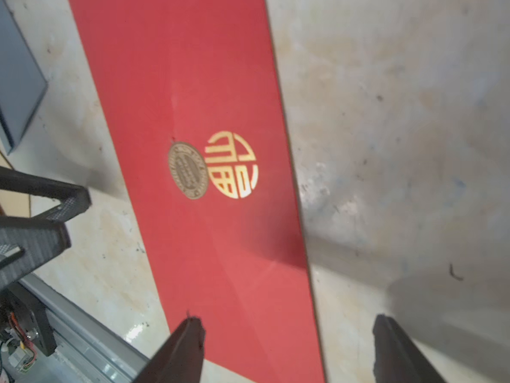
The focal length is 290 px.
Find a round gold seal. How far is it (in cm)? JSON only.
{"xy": [188, 168], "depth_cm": 12.8}
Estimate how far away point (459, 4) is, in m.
0.065
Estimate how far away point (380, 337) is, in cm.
8.6
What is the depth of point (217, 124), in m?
0.111
